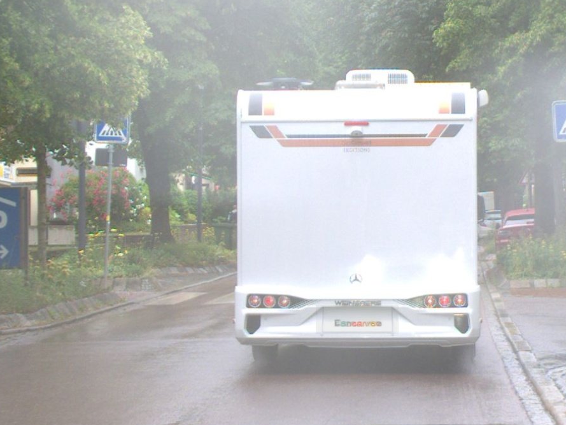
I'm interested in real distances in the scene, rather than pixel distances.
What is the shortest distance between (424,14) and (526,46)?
3938mm

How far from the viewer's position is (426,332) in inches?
763

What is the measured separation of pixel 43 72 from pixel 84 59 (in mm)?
912

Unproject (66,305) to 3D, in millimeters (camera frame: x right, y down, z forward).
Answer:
(-3079, 1316, 31170)

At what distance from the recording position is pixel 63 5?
2966 cm

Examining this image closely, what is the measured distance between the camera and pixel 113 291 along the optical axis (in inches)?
1370

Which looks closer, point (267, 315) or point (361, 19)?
point (267, 315)

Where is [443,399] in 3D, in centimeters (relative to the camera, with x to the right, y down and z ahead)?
(143, 165, 1937)

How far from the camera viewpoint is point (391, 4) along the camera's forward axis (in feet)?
150

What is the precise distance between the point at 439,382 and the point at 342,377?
874 millimetres

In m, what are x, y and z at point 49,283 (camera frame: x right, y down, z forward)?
(-3.31, 1.01, 31.17)

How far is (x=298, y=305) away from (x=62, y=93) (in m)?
15.4

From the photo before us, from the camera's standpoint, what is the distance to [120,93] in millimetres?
34871

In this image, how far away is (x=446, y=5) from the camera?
4594cm

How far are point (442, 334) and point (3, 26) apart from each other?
1095 centimetres

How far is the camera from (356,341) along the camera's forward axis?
19399mm

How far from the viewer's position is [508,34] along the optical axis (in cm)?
4356

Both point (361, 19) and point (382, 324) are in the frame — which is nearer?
point (382, 324)

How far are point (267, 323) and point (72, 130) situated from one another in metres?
16.0

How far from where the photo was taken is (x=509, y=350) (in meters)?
23.0
